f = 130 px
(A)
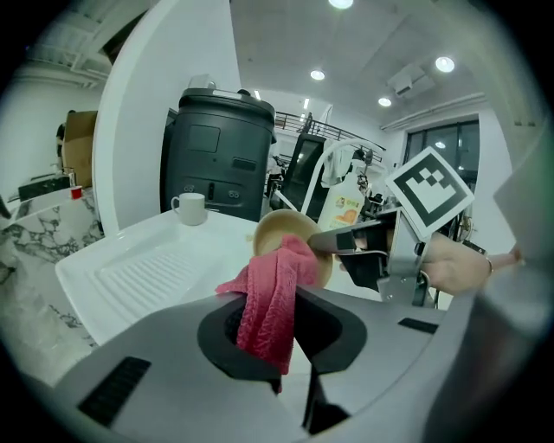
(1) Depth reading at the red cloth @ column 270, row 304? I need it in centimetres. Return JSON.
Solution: {"result_cm": 8.0}
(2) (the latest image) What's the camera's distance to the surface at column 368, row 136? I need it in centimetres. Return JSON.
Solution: {"result_cm": 437.5}
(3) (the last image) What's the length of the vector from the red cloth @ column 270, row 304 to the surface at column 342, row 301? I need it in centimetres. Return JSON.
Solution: {"result_cm": 4.7}
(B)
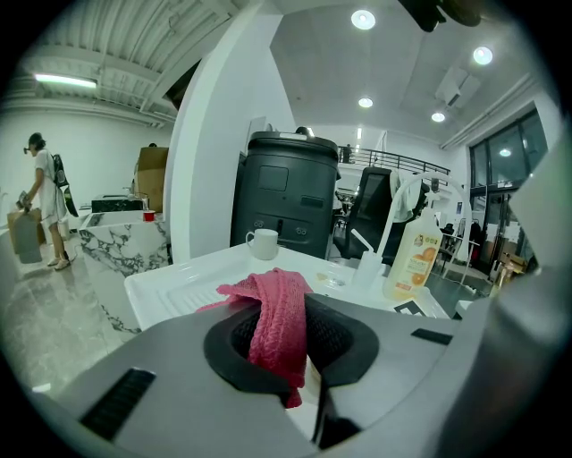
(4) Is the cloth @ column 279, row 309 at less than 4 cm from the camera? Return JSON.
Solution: {"result": false}
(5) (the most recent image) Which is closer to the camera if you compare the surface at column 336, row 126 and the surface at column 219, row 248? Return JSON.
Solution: {"result": "surface at column 219, row 248"}
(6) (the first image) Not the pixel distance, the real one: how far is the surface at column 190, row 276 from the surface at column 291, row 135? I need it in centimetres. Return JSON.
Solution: {"result_cm": 530.4}
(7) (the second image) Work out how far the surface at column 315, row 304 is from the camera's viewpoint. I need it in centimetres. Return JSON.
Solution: {"result_cm": 8.2}
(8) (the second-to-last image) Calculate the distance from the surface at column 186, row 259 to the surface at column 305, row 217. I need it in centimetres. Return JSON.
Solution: {"result_cm": 33.0}
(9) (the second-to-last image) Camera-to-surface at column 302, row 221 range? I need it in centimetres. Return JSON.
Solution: {"result_cm": 20.7}
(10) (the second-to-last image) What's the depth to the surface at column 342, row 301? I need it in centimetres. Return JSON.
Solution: {"result_cm": 6.9}
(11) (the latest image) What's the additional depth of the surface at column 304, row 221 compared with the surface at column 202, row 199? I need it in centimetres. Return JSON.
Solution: {"result_cm": 19.3}
